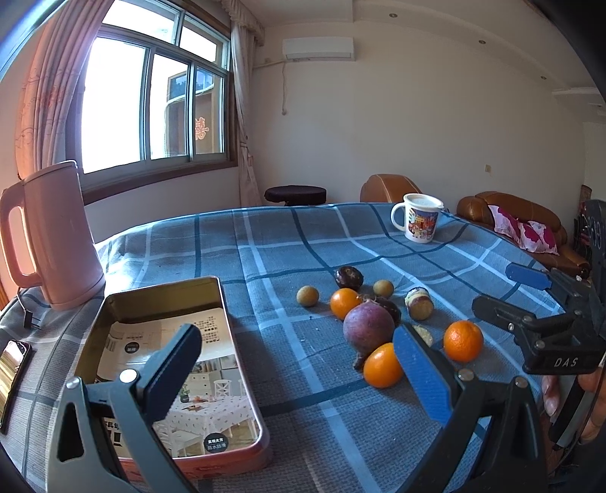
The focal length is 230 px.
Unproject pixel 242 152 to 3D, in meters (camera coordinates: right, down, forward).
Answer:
(-0.579, -1.147, 2.248)

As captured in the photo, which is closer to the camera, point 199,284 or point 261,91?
point 199,284

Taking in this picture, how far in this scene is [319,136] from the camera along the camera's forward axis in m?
2.287

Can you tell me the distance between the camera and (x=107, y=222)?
2.951ft

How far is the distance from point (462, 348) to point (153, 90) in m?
1.906

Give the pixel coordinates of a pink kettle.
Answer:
[49,242]

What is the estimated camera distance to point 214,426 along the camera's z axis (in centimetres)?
13.5

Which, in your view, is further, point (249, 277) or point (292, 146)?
point (292, 146)

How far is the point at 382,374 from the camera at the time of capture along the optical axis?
15.9 cm

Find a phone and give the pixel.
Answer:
[11,375]

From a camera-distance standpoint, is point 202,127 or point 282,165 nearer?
point 202,127

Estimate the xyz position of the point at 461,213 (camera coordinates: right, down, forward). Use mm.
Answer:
(1865, -521, 2093)

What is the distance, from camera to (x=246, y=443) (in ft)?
0.403

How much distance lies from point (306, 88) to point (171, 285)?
8.761ft

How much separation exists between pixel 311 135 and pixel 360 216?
2172 mm

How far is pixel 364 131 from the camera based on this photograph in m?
2.156

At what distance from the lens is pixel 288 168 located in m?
2.503

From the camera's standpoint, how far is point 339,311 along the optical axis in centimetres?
25.1

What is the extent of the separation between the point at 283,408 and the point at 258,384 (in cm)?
3.3

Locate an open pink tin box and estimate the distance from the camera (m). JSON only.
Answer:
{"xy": [140, 332], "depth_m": 0.220}
